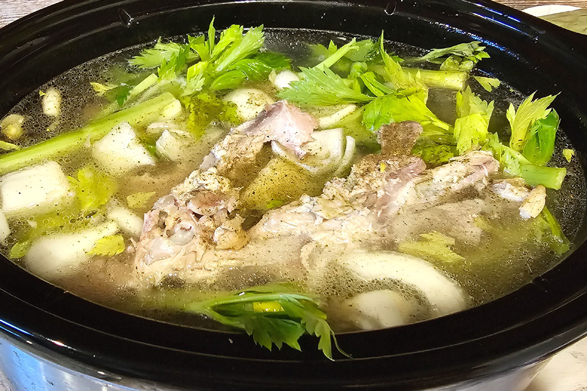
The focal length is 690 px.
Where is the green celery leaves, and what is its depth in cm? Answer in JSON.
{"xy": [471, 121], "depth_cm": 42.6}
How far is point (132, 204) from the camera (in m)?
0.389
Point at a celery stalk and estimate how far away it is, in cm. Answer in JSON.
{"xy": [433, 77], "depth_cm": 47.2}
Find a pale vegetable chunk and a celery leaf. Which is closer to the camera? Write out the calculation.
Pale vegetable chunk: pixel (410, 277), depth ≈ 36.1 cm
Celery leaf: pixel (321, 89), depth ≈ 45.0 cm
Depths: 36.1 < 45.0
Answer: pale vegetable chunk
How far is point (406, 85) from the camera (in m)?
0.456
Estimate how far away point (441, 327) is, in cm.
30.8
